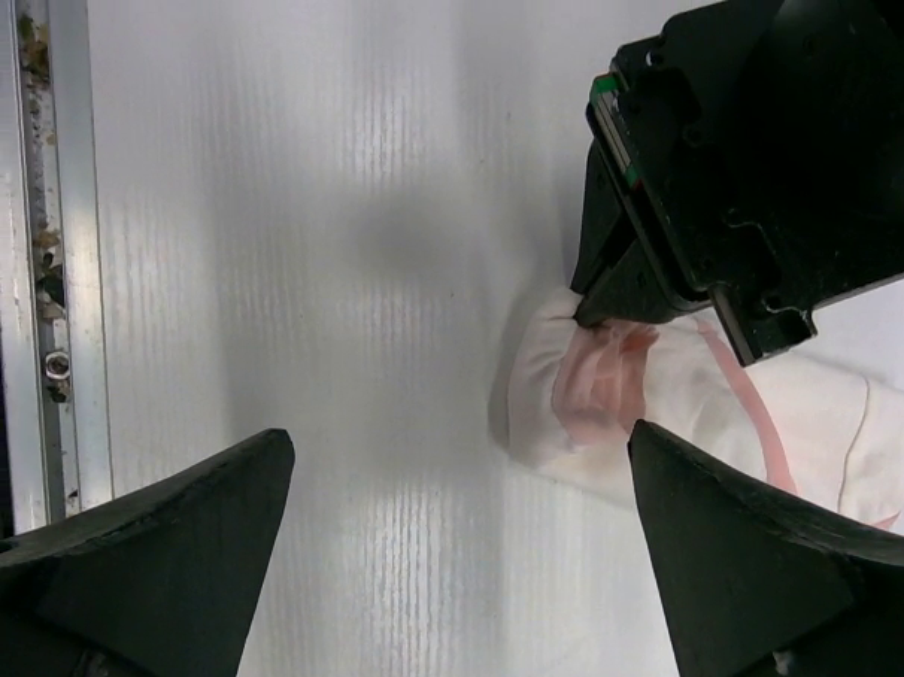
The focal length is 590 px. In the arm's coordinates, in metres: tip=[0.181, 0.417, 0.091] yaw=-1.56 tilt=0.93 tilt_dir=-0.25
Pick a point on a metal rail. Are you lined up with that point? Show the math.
Metal rail: at (78, 254)
Spot straight below the gripper: (408, 418)
Offset right in the image: about -0.102 m
Offset up in the image: about 0.055 m
Image right, in the arm's axes = (cos(yaw), sin(yaw)) = (cos(-1.56), sin(-1.56)) = (0.011, -1.000)
Image up, in the arm's axes = (-sin(yaw), cos(yaw)) = (1.000, 0.011)
Move = offset right * image right + offset up * image up = -0.102 * (0.011, -1.000) + 0.055 * (1.000, 0.011) = (0.054, 0.103) m
Target = tip + move = (0.181, 0.417) + (0.054, 0.103) = (0.235, 0.520) m
Distance to move = sqrt(0.054^2 + 0.103^2) = 0.116 m
Lined up (within 0.02 m)? 0.116 >= 0.02, so no
